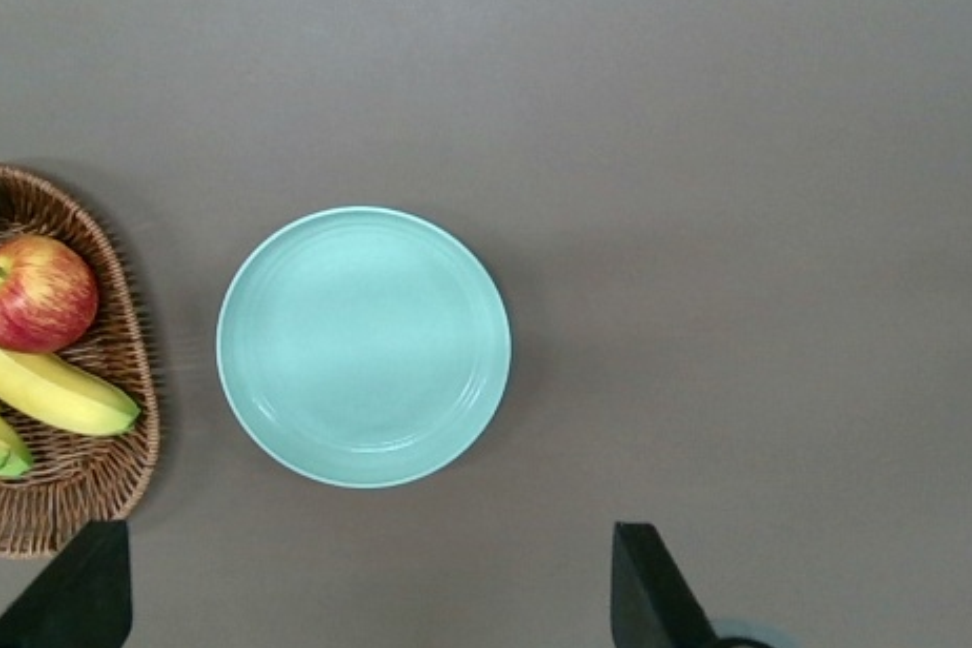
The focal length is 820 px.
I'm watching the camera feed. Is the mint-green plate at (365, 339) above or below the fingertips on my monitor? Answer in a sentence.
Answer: In the 2D image, the mint-green plate at (365, 339) is above the fingertips.
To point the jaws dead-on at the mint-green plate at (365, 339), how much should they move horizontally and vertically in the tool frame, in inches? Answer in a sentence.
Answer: To center the mint-green plate at (365, 339) on the tool axis, the gripper moves 1.3in left and 1.9in down.
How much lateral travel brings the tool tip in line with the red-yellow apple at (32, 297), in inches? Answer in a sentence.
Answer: The side offset from the fingertips to the red-yellow apple at (32, 297) works out to 9.1in left.
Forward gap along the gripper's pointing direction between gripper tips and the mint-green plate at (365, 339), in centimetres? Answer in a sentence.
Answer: Measured along the approach axis, the fingertips are short of the mint-green plate at (365, 339) by 40.5cm.
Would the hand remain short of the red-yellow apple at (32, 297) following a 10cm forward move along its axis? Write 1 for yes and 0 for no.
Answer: 1
